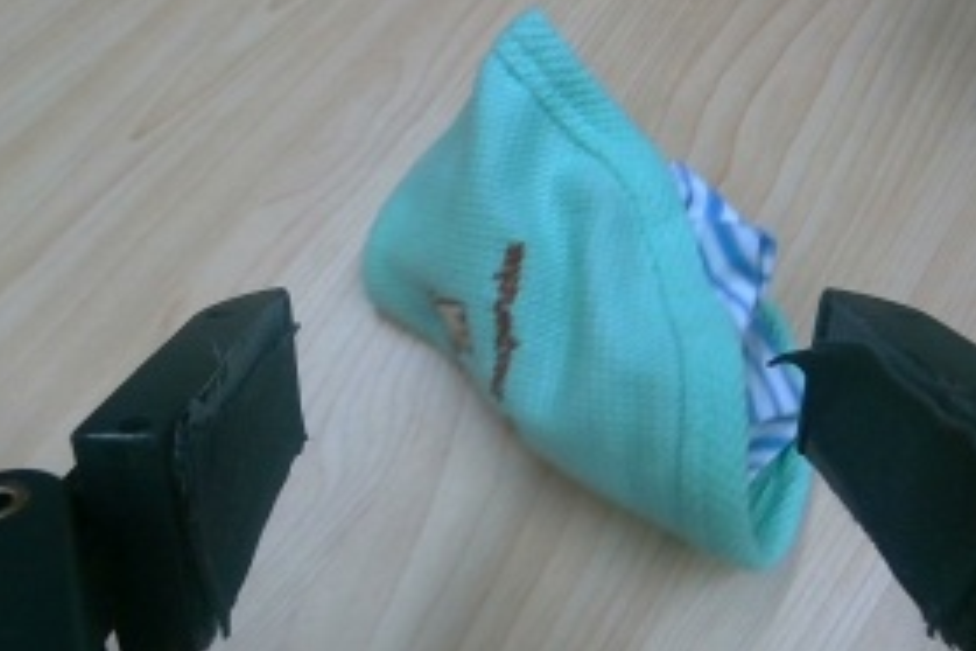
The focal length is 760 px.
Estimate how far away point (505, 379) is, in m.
0.20
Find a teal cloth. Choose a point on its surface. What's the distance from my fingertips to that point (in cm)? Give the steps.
Where the fingertips would meet: pixel (564, 363), depth ≈ 11.2 cm
Teal cloth: pixel (529, 257), depth ≈ 19.7 cm
Ahead = object depth − fingertip depth = 19.7 − 11.2 = 8.5 cm
Right of the fingertips ≈ -0.1 cm
Down from the fingertips ≈ -2.6 cm
Straight-line distance = √(ahead² + right² + down²) = √(8.5² + (-0.1)² + (-2.6)²) = 8.9 cm
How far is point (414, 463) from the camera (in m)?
0.22
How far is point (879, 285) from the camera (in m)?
0.24
